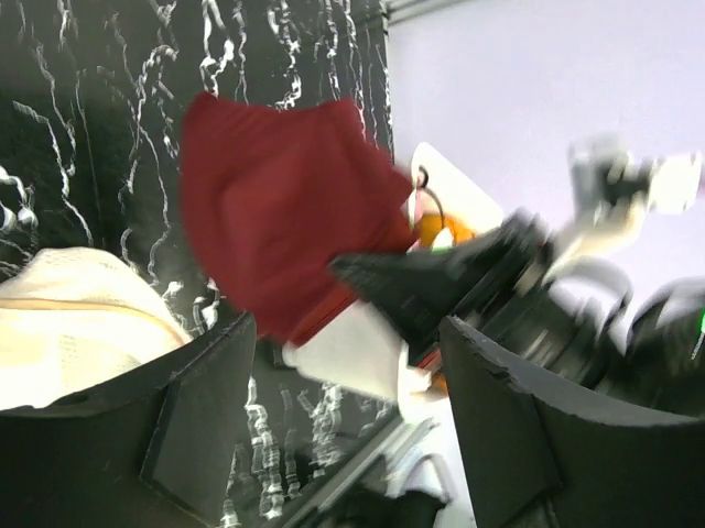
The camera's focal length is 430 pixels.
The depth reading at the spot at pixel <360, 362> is 0.428 m.
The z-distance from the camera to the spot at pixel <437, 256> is 0.265 m.
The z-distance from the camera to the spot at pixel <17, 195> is 0.287 m.
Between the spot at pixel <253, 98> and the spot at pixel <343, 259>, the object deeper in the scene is the spot at pixel <253, 98>.
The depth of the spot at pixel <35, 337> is 0.268 m.
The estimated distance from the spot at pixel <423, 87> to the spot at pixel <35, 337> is 0.715 m.
